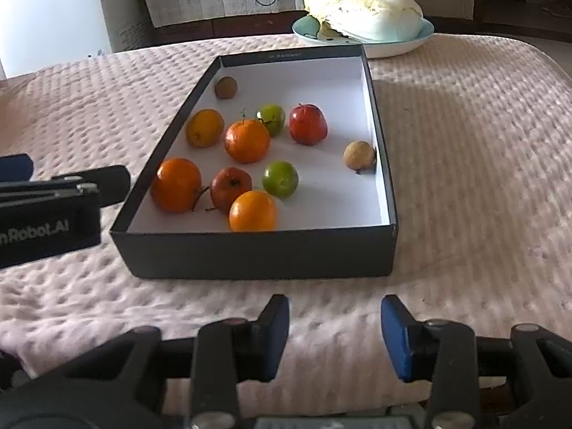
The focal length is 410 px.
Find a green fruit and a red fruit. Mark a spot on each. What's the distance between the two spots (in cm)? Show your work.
Green fruit: pixel (280, 180), depth ≈ 28.9 cm
Red fruit: pixel (307, 127), depth ≈ 34.0 cm
Difference across the image ≈ 5.0 cm
Depth difference = 34.0 − 28.9 = 5.1 cm
Distance = √(difference across the image² + depth difference²) = √(5.0² + 5.1²) = 7.1 cm
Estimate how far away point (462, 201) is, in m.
0.29
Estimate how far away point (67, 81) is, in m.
0.56
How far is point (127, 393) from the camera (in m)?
0.06
